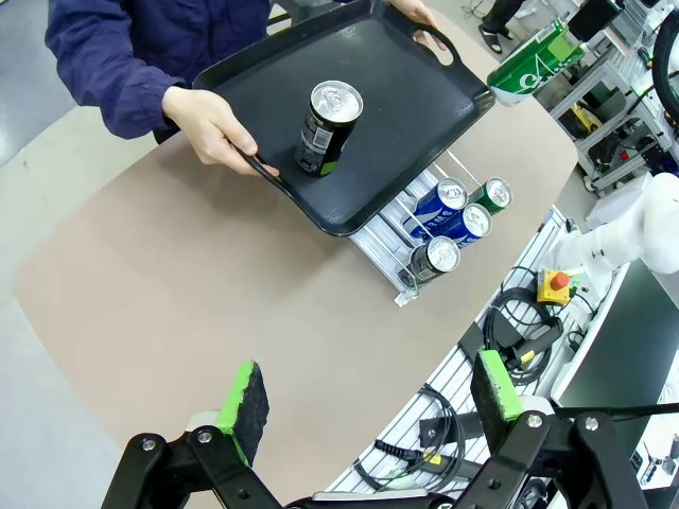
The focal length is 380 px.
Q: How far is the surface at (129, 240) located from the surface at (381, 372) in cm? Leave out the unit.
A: 44.8
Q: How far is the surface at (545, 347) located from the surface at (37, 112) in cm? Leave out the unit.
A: 226.4
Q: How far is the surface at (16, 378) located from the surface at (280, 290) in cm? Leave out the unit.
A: 136.7
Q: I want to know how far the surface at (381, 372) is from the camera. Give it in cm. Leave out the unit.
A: 58.6
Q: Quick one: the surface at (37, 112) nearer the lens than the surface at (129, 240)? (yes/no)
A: no
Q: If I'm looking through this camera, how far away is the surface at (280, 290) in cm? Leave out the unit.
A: 58.2
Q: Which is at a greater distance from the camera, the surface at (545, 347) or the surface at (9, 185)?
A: surface at (9, 185)
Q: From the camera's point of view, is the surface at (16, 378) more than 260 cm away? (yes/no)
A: no
